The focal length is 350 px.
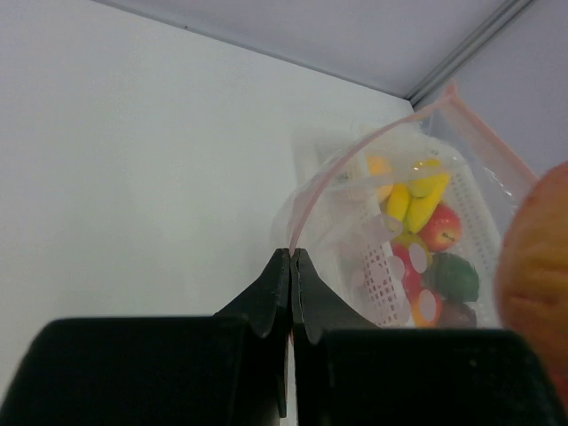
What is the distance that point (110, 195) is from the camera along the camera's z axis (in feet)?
1.250

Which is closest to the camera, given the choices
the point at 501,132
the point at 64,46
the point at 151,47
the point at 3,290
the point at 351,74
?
the point at 3,290

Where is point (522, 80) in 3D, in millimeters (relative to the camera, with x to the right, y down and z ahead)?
(452, -258, 663)

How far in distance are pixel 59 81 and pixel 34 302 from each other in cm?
26.6

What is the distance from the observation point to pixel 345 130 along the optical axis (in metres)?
0.656

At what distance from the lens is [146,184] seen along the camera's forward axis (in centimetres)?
40.9

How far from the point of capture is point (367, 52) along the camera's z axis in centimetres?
72.0

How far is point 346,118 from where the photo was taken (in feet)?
2.216

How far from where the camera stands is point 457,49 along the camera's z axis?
0.755m

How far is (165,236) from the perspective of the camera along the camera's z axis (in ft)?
1.284

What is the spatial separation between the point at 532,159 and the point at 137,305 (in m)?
0.705

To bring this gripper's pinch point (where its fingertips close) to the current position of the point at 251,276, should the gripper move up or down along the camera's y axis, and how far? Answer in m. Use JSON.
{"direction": "down", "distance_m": 0.057}

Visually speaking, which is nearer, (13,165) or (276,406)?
(276,406)

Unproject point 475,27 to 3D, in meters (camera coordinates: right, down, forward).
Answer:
(0.390, -0.387, 0.715)

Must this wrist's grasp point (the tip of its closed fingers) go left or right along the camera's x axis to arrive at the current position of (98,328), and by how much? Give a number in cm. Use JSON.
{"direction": "left", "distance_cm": 1.9}

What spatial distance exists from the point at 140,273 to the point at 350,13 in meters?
0.573

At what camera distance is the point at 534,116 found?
2.108 feet

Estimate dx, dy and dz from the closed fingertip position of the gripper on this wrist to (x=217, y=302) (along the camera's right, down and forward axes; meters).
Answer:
(-0.080, 0.080, 0.237)

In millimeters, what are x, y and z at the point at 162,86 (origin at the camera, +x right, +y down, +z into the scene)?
(-178, -180, 488)

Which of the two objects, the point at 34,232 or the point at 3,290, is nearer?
the point at 3,290

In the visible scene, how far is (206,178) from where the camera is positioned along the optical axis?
1.487ft

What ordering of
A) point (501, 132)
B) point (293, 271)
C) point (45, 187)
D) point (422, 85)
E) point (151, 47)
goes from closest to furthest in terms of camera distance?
point (293, 271) < point (45, 187) < point (151, 47) < point (501, 132) < point (422, 85)

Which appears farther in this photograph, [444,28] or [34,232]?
[444,28]

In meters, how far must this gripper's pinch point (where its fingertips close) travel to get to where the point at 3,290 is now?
0.294

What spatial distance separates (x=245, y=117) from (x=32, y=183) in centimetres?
29.7

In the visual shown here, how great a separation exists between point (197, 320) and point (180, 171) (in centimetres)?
42.9

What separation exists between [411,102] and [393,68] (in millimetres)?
122
